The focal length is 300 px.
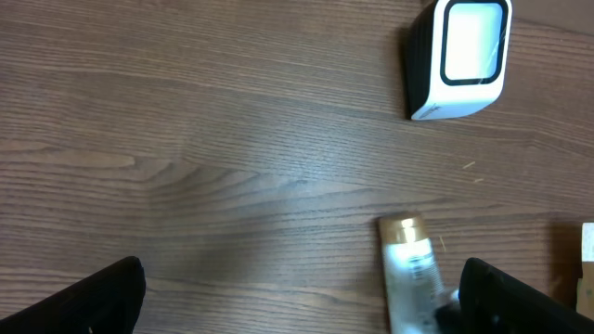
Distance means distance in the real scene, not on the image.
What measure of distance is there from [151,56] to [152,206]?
0.166 metres

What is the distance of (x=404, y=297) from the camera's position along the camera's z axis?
32.2cm

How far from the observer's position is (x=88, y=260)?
306 mm

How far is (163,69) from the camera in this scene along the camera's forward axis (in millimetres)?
334

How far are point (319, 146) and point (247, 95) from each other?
10.2 cm

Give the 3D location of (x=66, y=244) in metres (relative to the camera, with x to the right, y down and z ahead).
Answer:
(-0.237, 0.078, 0.304)

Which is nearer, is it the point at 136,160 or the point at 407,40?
the point at 136,160

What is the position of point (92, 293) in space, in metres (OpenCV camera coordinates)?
(-0.049, 0.030, 0.071)

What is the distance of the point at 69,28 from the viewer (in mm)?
322

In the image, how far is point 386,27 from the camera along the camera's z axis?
38.0 cm

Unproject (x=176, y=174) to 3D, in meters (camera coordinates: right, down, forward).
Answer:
(-0.132, 0.007, 0.326)

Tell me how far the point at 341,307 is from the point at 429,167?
0.198 metres

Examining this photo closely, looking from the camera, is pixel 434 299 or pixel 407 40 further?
pixel 407 40

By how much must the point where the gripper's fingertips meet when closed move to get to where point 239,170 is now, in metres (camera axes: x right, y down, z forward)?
(-0.065, -0.031, 0.242)

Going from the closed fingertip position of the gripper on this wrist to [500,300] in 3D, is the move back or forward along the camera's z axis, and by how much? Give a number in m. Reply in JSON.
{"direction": "back", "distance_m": 0.023}

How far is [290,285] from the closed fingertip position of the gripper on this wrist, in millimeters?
259

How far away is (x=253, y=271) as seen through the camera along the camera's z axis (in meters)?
0.330

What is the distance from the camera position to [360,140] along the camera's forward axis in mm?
362

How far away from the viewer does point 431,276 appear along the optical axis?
318 mm

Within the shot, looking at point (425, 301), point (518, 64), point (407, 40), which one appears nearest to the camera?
point (425, 301)

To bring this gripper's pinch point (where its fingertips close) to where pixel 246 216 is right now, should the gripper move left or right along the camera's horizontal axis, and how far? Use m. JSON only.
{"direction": "left", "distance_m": 0.057}

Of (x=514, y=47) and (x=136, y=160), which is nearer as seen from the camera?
(x=136, y=160)

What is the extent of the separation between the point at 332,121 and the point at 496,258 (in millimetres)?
270

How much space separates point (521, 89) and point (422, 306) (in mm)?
318

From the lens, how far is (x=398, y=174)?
366 mm

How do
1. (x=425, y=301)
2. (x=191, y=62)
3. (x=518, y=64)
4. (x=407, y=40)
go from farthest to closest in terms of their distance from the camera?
(x=518, y=64), (x=407, y=40), (x=191, y=62), (x=425, y=301)

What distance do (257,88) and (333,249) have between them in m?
0.205
